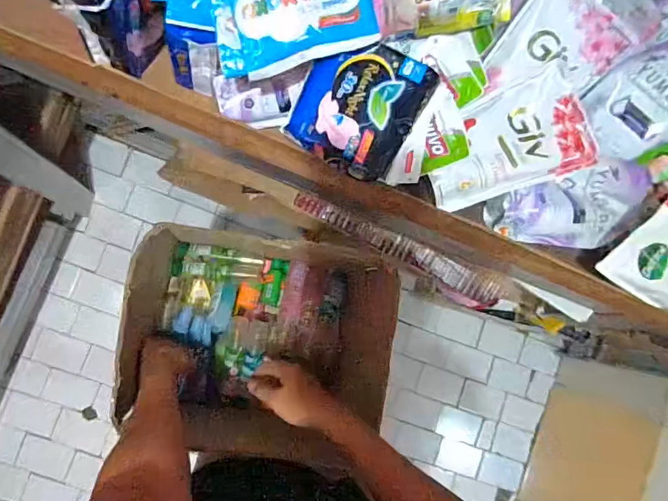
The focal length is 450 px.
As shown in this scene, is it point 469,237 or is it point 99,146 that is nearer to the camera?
point 469,237

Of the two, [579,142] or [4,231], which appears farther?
[4,231]

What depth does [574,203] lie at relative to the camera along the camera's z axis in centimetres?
63.8

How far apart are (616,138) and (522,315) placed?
0.60 m

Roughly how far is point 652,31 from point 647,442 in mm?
1759

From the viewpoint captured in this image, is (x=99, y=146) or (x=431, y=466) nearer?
(x=99, y=146)

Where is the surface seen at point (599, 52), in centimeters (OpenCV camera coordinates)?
(30.6, -23.1, 58.2)

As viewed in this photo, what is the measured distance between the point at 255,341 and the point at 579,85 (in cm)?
59.0

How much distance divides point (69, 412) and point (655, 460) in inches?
81.26

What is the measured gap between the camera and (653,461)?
1805mm

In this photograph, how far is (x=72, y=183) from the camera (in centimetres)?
108.0

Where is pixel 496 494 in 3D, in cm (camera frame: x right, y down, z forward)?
(49.4, 76.1, 143.4)

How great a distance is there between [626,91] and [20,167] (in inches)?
41.55

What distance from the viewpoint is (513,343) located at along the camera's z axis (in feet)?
4.81

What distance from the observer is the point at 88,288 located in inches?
48.70

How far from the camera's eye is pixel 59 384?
1194 mm

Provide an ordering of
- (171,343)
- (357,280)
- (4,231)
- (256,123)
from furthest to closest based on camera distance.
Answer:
(4,231) → (357,280) → (171,343) → (256,123)

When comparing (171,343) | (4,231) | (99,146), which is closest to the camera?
(171,343)

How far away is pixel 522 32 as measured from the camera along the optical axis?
1.870 feet

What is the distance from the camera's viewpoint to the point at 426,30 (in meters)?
0.54

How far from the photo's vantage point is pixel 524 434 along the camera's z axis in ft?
4.81

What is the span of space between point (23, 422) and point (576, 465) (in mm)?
2127

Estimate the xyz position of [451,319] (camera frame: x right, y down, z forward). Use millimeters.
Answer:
(356, 219, 1446)
